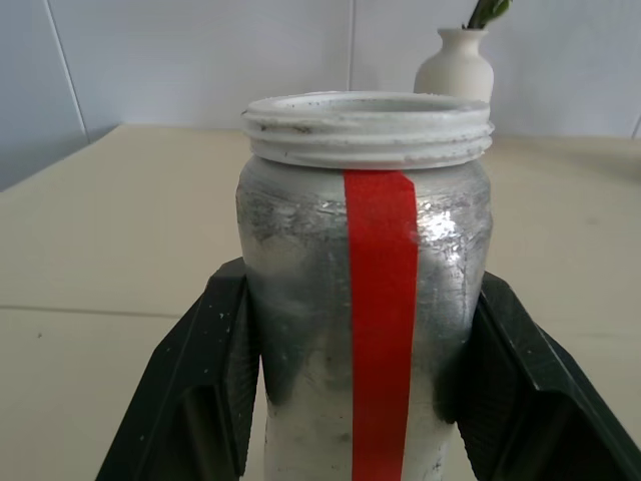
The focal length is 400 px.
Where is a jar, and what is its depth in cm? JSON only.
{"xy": [299, 281], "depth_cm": 6.3}
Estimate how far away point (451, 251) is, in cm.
6.1
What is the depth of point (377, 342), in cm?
6.3
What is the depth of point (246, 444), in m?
0.07
